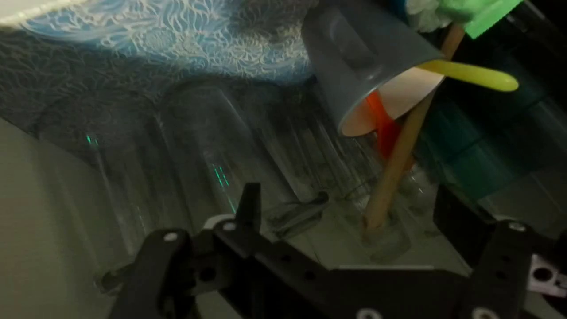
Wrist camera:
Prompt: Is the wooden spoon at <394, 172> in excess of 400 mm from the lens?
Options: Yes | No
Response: No

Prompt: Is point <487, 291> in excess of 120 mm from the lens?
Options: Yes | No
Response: No

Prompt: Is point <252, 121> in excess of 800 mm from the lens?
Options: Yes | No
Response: No

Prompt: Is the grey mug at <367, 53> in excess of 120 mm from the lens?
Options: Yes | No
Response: Yes

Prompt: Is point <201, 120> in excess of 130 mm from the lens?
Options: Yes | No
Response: Yes

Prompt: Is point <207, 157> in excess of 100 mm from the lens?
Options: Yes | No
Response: Yes

